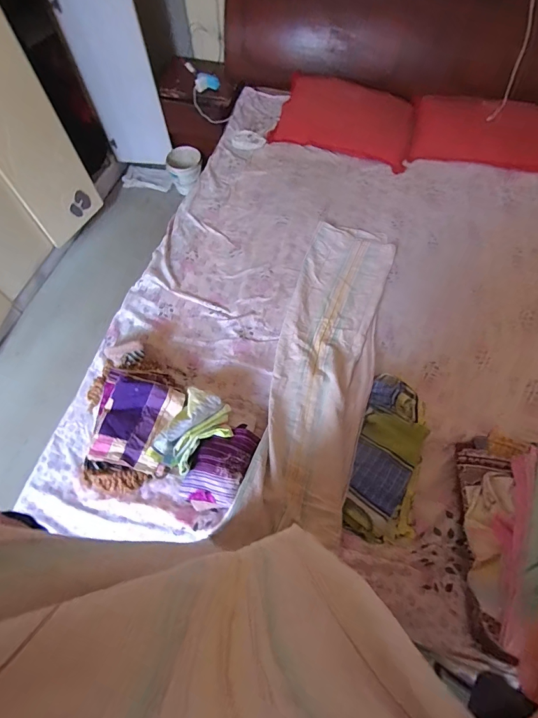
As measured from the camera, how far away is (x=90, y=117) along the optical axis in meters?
1.976

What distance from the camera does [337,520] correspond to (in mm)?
856

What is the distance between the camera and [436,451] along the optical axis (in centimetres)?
96.3

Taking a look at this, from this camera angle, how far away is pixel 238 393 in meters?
1.077

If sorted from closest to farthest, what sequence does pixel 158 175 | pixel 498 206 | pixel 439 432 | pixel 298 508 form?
1. pixel 298 508
2. pixel 439 432
3. pixel 498 206
4. pixel 158 175

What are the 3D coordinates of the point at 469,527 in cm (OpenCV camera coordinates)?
(46.1, 38.7, 81.8)

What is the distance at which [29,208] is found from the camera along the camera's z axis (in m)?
1.727

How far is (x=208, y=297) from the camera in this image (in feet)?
4.044

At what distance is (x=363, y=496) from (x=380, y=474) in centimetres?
7.4

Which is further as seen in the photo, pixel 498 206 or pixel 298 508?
pixel 498 206

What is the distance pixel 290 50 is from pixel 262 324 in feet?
4.748

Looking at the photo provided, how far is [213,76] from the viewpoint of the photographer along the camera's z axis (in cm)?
180.1

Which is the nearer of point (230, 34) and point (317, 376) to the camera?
point (317, 376)

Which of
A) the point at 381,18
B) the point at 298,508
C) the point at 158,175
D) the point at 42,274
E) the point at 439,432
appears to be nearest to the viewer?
the point at 298,508

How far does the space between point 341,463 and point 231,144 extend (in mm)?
1453

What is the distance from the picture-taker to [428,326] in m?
1.156

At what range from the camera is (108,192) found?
223.1 centimetres

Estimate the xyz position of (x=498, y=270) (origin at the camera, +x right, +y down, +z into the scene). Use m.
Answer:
(0.812, -0.314, 1.255)

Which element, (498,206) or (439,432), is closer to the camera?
(439,432)

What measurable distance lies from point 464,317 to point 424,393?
1.037 feet

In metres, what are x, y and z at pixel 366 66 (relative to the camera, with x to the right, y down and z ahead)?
(0.445, -1.337, 1.624)

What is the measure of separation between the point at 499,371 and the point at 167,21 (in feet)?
6.917

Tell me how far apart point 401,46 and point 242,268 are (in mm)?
1279
